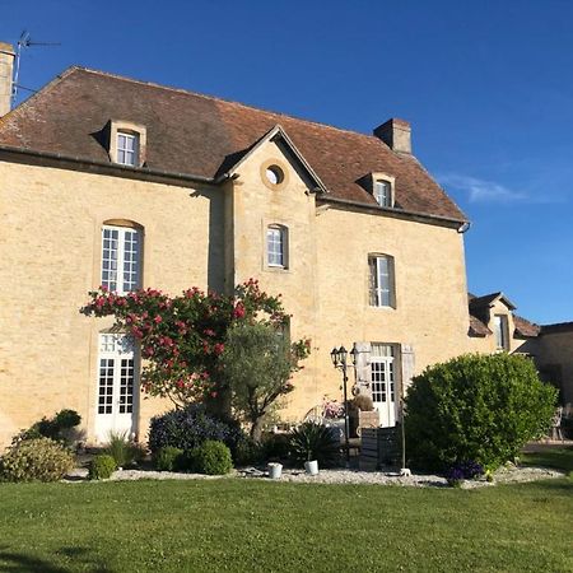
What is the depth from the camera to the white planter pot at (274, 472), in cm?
1162.5
